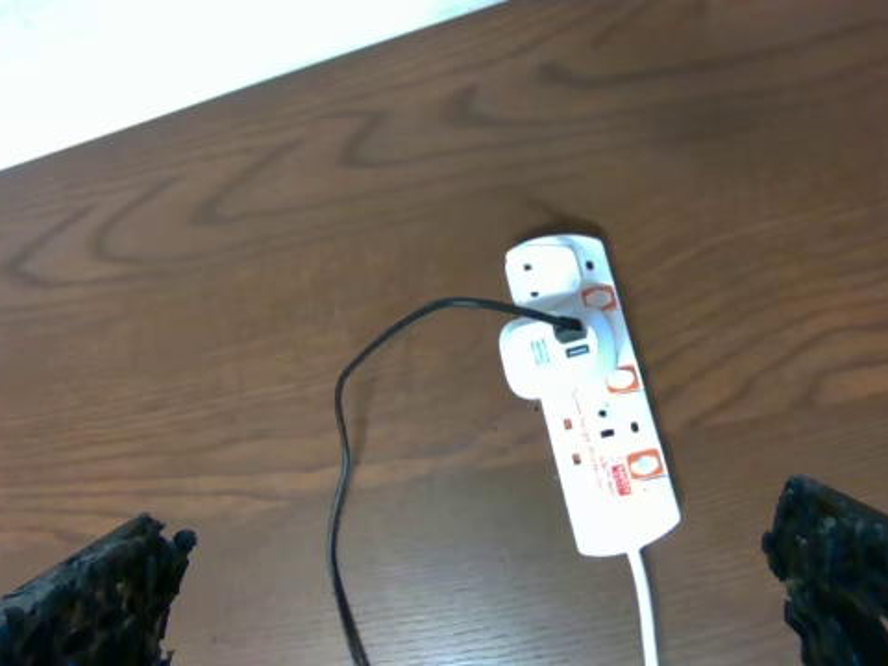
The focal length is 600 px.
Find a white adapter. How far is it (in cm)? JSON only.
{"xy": [570, 369], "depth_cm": 36.0}
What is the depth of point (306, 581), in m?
0.432
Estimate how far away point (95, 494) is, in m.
0.484
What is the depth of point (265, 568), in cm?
44.0
